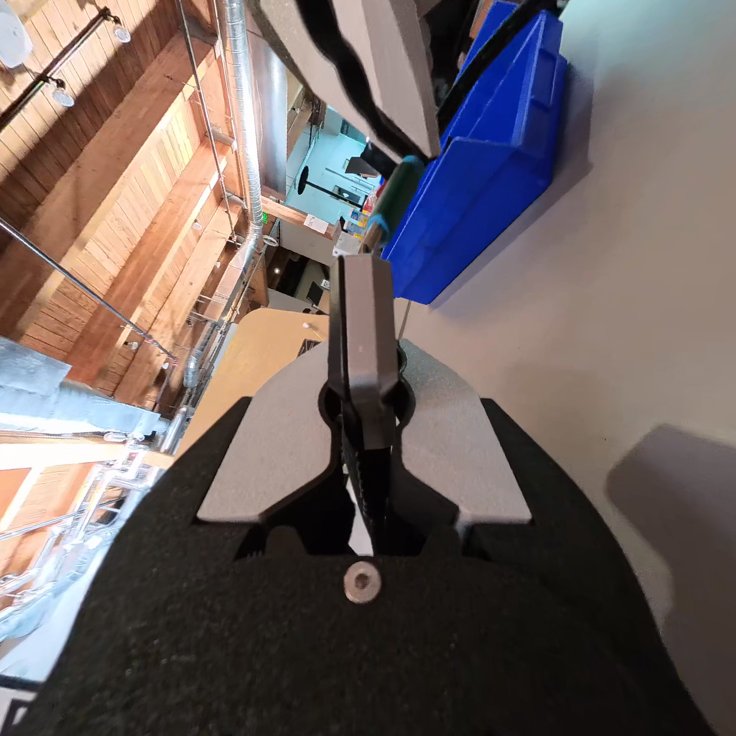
In the comparison between point (94, 486) and point (208, 28), the closer to the camera is point (208, 28).
In the comparison between point (380, 82) and point (586, 82), the closer to the camera is point (380, 82).
In the comparison between point (94, 428) and point (265, 491), the closer to the camera is point (265, 491).
The camera's distance to point (219, 67) comes out to 12.6ft.
